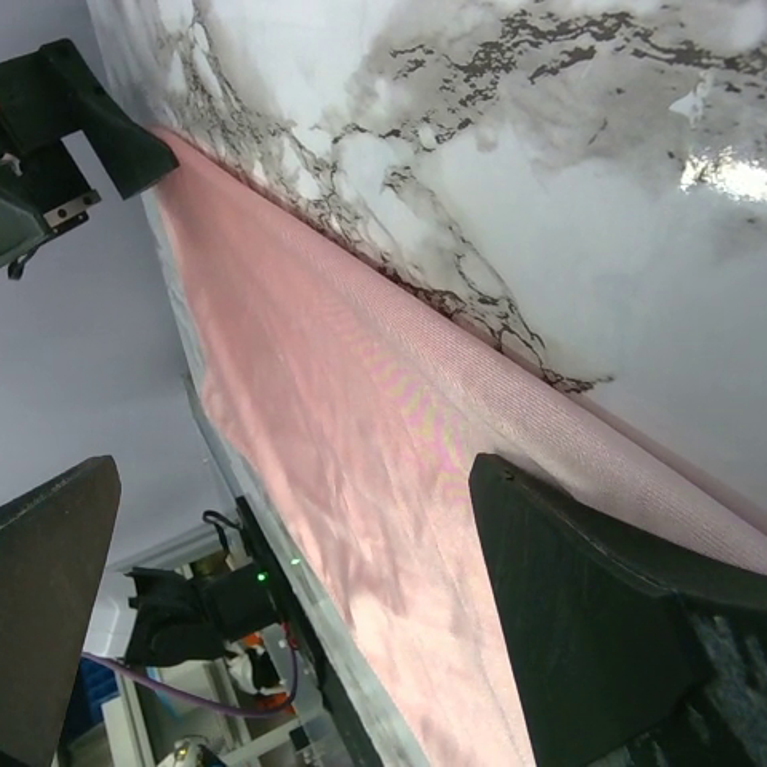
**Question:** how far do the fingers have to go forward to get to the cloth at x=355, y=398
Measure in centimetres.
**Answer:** 5.8 centimetres

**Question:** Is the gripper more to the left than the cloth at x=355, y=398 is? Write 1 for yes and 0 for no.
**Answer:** 1

